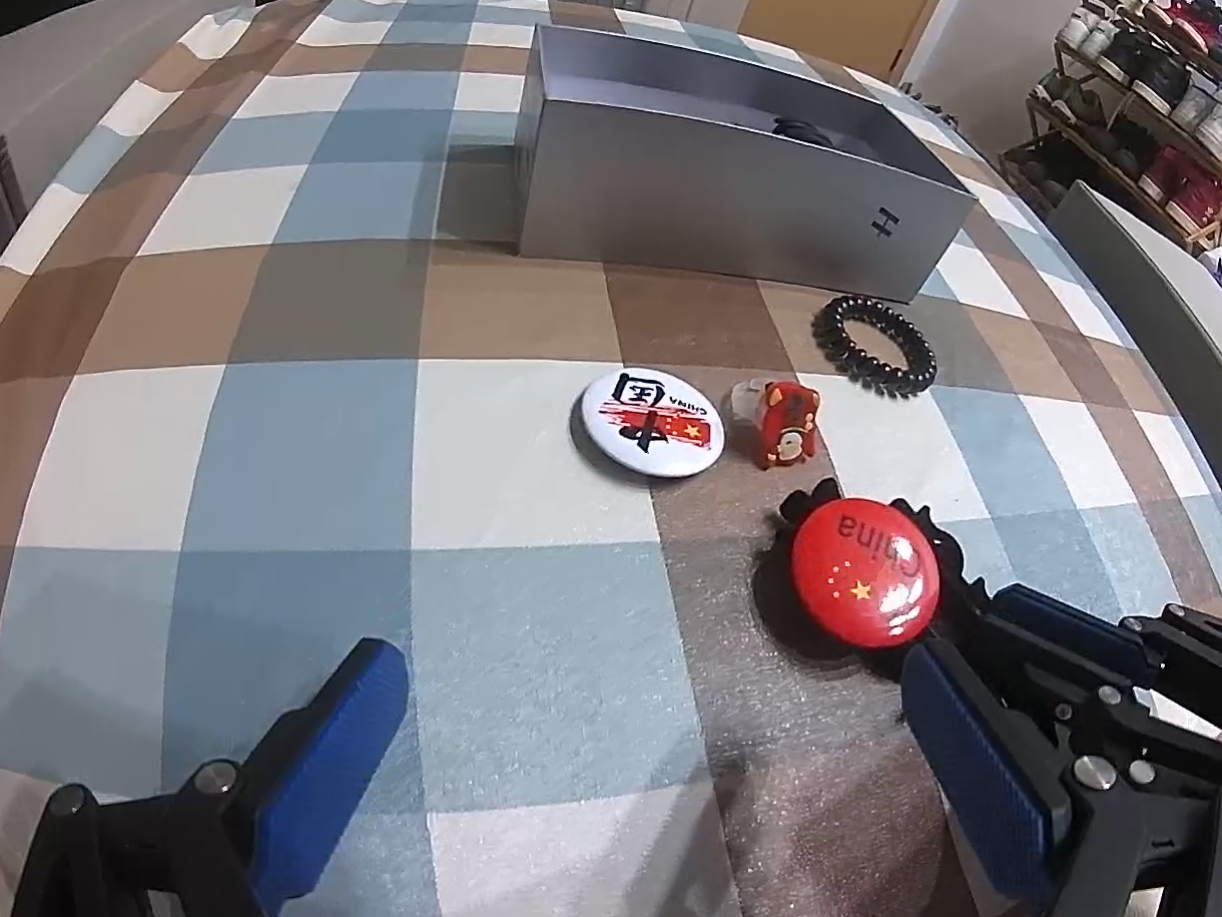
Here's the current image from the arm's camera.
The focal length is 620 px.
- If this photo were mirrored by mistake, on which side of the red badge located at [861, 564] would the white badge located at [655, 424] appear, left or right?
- right
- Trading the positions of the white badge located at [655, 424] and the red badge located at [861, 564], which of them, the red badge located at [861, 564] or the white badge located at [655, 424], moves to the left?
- the red badge
